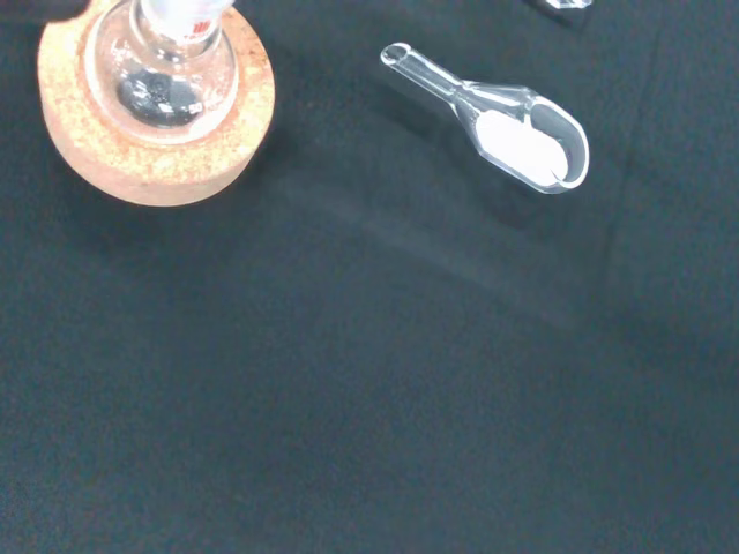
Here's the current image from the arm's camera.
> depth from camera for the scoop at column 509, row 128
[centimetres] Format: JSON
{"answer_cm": 31.9}
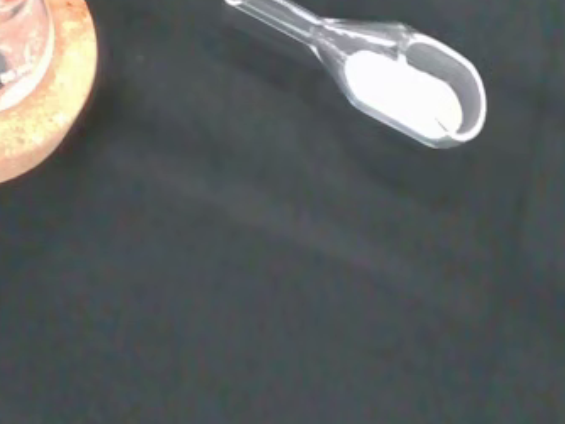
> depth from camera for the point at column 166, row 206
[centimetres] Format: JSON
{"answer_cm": 34.8}
